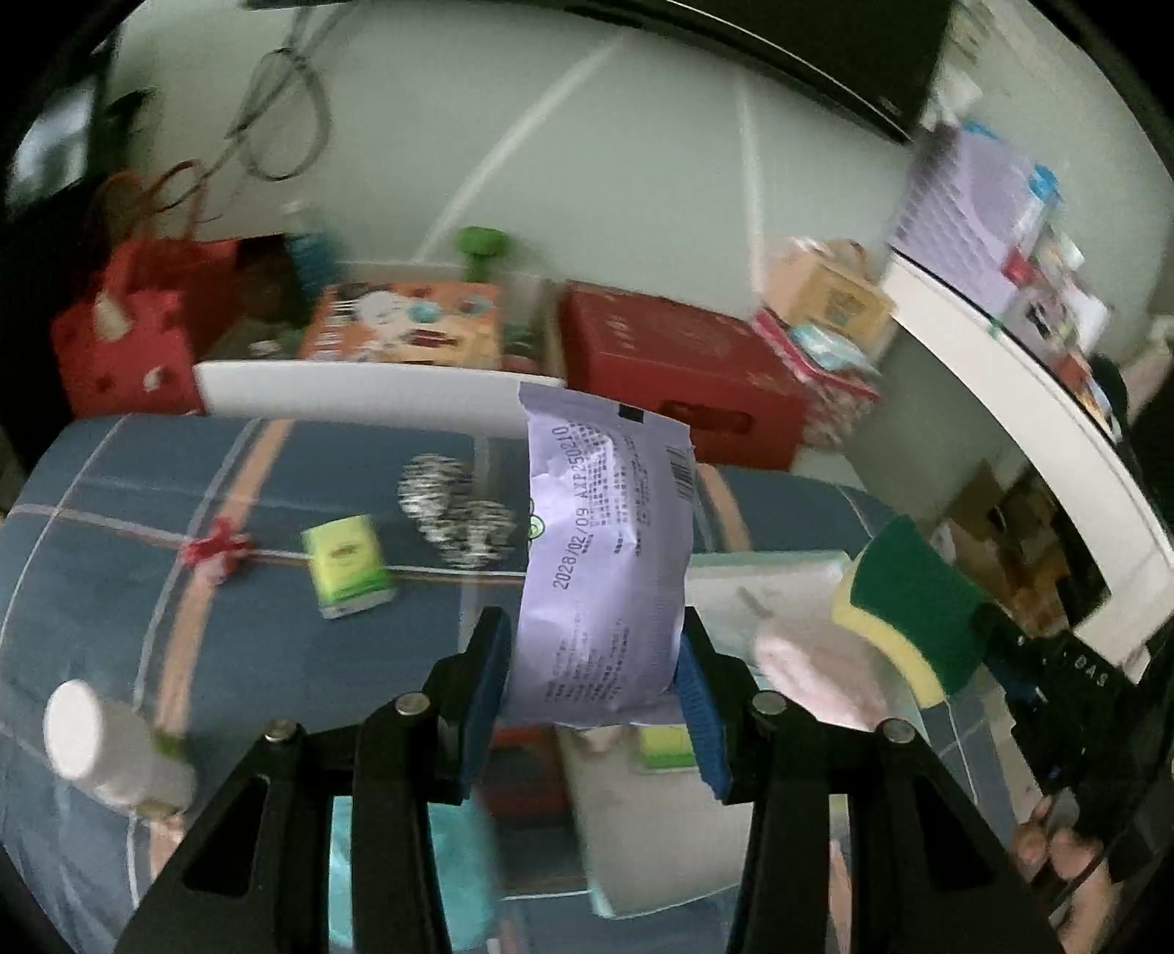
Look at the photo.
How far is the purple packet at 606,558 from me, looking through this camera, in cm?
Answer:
10.4 centimeters
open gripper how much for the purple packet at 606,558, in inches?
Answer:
1.6 inches
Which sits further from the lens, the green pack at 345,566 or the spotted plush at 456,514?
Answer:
The spotted plush
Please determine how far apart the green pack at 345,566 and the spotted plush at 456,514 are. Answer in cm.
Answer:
8.7 centimeters
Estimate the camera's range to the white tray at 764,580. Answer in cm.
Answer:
37.3 centimeters
